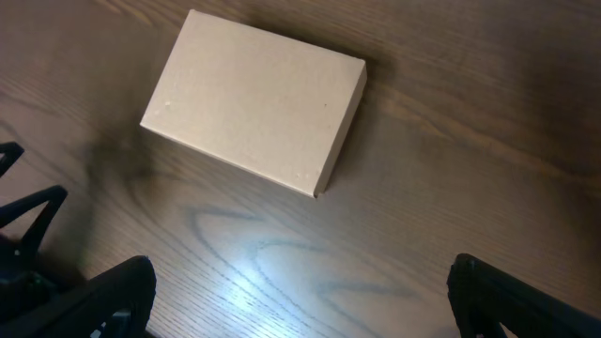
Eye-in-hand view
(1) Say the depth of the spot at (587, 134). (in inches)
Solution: 13.0in
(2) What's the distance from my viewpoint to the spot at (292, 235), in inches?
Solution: 14.8in
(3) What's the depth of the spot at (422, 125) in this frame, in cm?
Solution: 36.3cm
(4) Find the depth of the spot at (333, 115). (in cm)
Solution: 28.0cm
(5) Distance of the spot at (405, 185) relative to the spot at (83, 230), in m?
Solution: 0.446m
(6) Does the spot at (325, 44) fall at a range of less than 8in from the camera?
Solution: no
